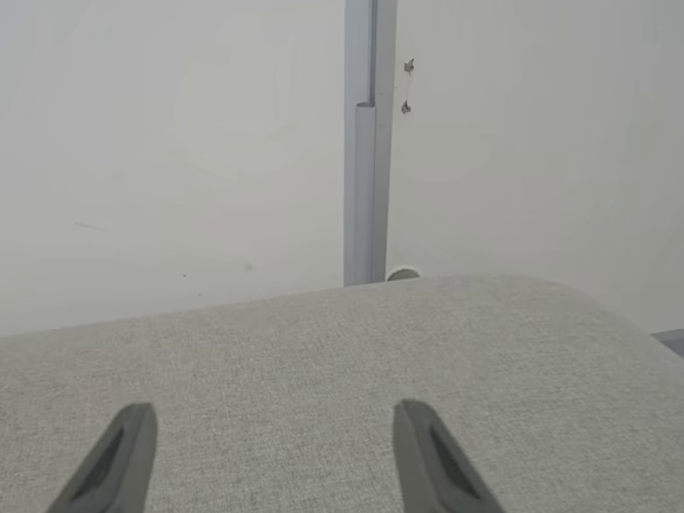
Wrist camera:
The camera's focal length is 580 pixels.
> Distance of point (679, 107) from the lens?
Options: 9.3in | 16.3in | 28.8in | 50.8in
28.8in
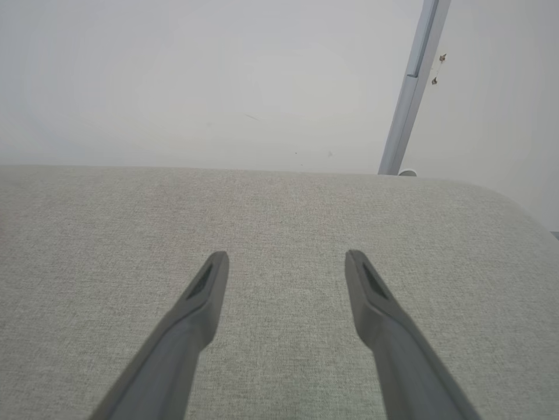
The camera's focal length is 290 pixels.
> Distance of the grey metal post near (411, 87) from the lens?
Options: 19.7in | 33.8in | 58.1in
19.7in
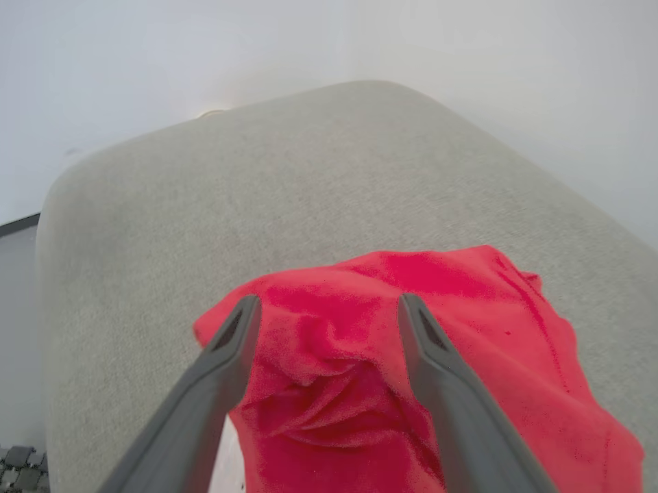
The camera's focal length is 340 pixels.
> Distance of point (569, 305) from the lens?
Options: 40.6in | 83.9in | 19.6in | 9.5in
9.5in
